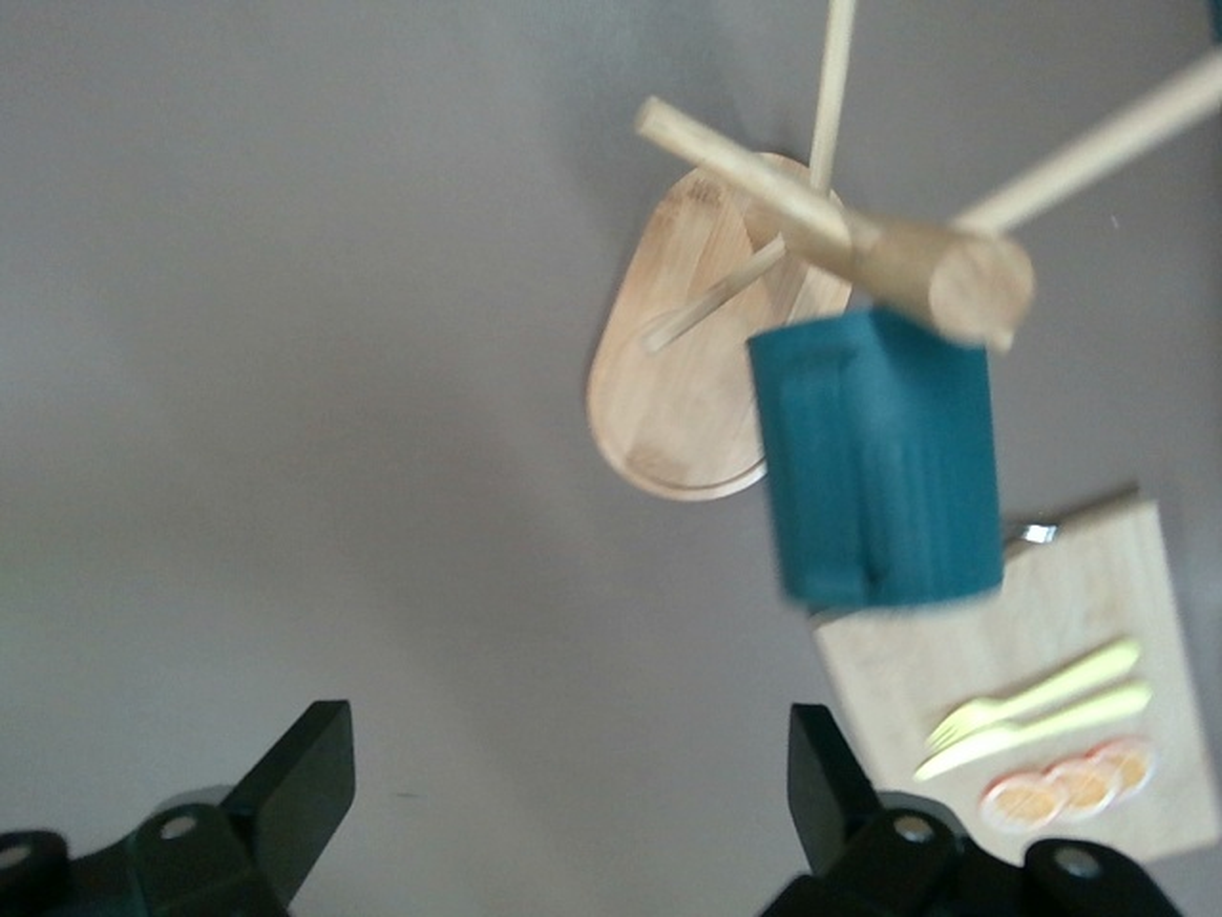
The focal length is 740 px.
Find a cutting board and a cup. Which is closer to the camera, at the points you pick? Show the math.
Cutting board: pixel (1093, 587), depth ≈ 51.1 cm
Cup: pixel (875, 411), depth ≈ 21.9 cm
Depths: 21.9 < 51.1
Closer: cup
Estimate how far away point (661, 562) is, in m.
0.525
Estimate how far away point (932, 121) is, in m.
0.419
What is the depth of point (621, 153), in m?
0.427
